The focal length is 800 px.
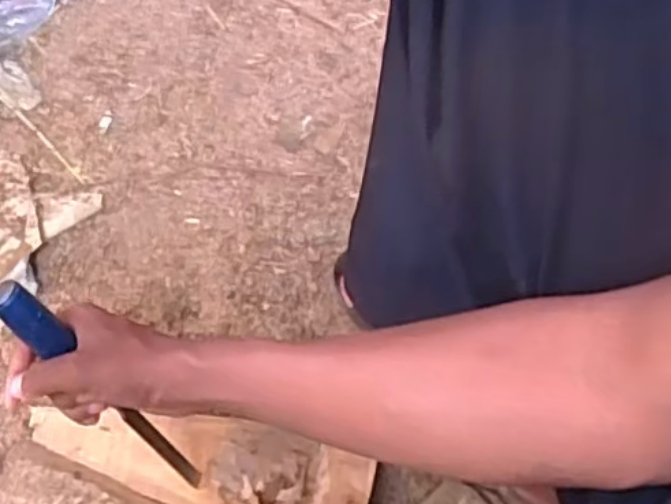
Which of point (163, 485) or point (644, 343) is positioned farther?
point (163, 485)

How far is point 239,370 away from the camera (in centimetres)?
47.8

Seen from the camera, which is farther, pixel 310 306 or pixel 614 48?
pixel 310 306

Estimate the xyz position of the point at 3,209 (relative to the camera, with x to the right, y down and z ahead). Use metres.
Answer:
(-0.307, -0.037, 0.710)

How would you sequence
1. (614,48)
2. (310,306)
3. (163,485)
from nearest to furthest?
1. (614,48)
2. (163,485)
3. (310,306)

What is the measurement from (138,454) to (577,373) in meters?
0.361

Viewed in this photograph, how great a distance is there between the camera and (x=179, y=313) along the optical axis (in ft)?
2.341

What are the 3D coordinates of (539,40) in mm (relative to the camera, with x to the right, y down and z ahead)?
(85, -90, 349)

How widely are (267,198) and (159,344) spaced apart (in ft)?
1.021

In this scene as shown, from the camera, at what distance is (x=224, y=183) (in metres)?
0.782

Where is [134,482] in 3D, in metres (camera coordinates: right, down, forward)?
(-0.152, 0.172, 0.615)

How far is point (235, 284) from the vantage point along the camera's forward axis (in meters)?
0.726

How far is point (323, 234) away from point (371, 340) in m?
0.331

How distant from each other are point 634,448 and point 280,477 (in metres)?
0.317

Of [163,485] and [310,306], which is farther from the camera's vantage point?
[310,306]

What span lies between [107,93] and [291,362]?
17.94 inches

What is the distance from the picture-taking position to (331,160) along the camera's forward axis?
0.809m

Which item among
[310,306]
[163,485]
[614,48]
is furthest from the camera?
[310,306]

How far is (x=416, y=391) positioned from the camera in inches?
16.79

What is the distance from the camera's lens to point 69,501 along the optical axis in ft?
2.052

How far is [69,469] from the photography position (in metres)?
0.625

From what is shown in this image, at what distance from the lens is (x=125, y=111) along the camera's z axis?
2.607 feet

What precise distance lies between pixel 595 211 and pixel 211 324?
1.304 feet
